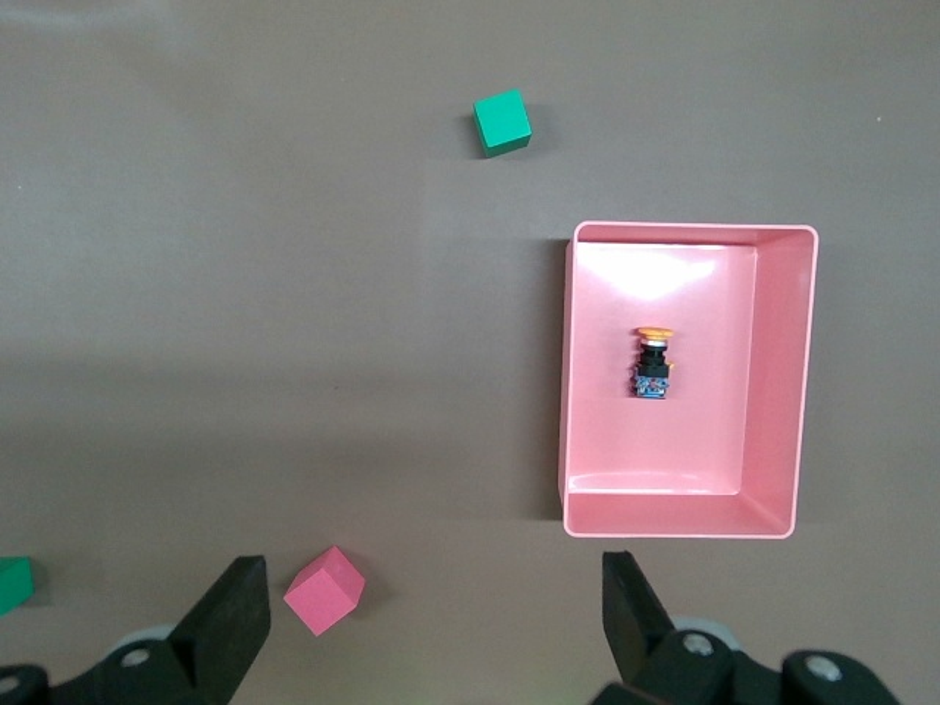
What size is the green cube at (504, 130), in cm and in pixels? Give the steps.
Physical span ≈ 5.6 cm
Edge pixels: (494, 96), (510, 150)
Apparent span = √((510 − 494)² + (150 − 96)²) = 56 px
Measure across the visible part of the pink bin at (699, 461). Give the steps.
Physical span ≈ 32.8 cm
Edge pixels: (683, 535), (692, 225)
Apparent span = √((692 − 683)² + (535 − 225)²) = 310 px
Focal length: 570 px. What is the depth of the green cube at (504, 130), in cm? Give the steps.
Depth = focal length × physical span / apparent span = 570 × 5.6 / 56 = 57.0 cm
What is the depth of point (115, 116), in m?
0.637
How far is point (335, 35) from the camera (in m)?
0.626
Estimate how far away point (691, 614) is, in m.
0.703
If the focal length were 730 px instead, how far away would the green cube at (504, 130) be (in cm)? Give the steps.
Depth = focal length × physical span / apparent span = 730 × 5.6 / 56 = 73.0 cm
